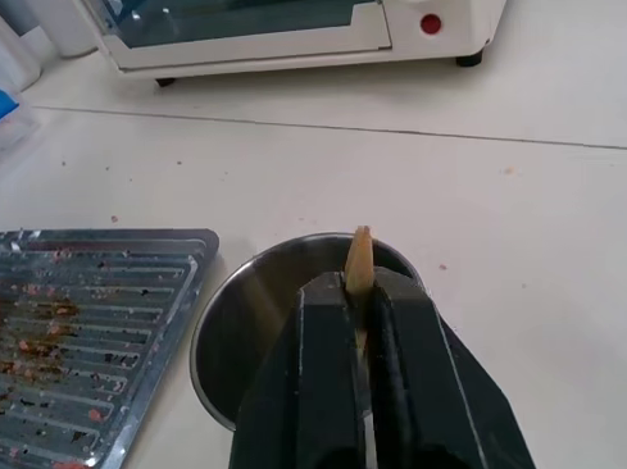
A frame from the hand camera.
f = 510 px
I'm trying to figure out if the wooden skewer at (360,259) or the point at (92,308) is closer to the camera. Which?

the wooden skewer at (360,259)

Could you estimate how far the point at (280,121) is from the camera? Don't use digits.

three hundred seventy-one millimetres

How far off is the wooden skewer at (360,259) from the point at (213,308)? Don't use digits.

ninety-two millimetres

